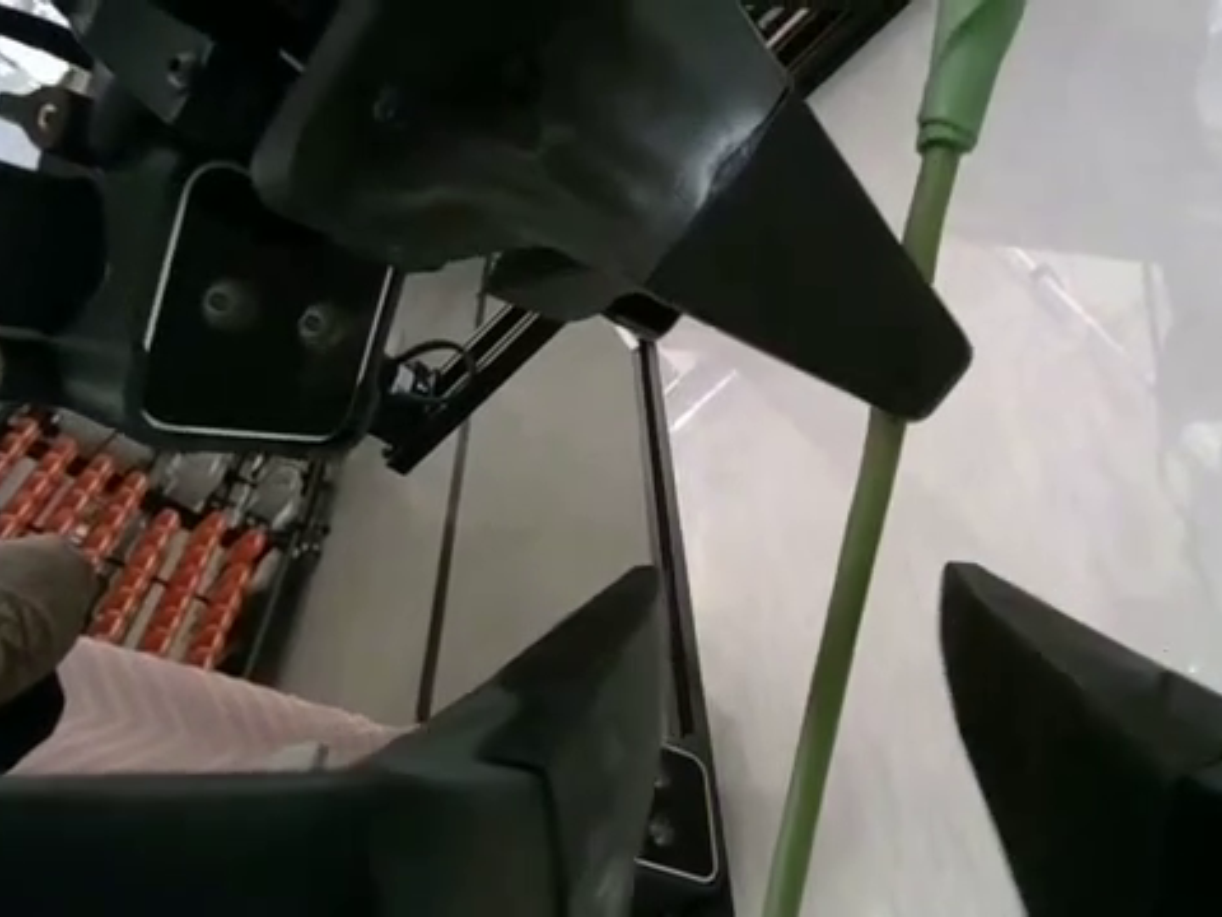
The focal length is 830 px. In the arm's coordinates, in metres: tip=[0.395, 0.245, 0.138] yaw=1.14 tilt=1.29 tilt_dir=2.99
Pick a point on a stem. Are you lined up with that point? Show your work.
Stem: at (869, 510)
Where the gripper would land if lowered vertically: (1209, 886)
Error right in the image ≈ 0.016 m (as if seen from straight overhead; perspective puts the point's pixel left of the landing spot)
Error up in the image ≈ 0.001 m
Image right, in the arm's axes = (cos(yaw), sin(yaw)) = (cos(1.14), sin(1.14)) = (0.418, 0.909)
Image up, in the arm's axes = (-sin(yaw), cos(yaw)) = (-0.909, 0.418)
Move = error right × image right + error up × image up = 0.016 × (0.418, 0.909) + 0.001 × (-0.909, 0.418) = (0.006, 0.015) m
New position = tip + move = (0.395, 0.245) + (0.006, 0.015) = (0.401, 0.260) m
Length of the move = √(0.006² + 0.015²) = 0.016 m
Lined up (within 0.02 m)? 0.016 < 0.02, so yes
